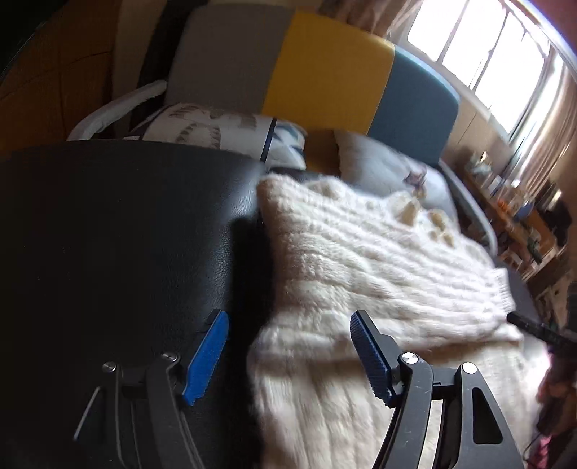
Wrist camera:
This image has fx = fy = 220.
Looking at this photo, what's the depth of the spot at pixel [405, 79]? It's about 52.4 cm away.
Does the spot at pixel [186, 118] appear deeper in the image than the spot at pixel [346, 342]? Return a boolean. true
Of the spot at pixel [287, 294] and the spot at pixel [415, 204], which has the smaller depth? The spot at pixel [287, 294], I think.
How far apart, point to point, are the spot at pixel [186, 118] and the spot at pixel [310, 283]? Somewhere around 55.7 cm.
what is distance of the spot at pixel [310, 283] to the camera Roughly 12.9 cm.
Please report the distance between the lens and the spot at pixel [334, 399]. Around 10.1 cm.
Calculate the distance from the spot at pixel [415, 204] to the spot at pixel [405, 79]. Roughly 66.1 cm in a straight line.
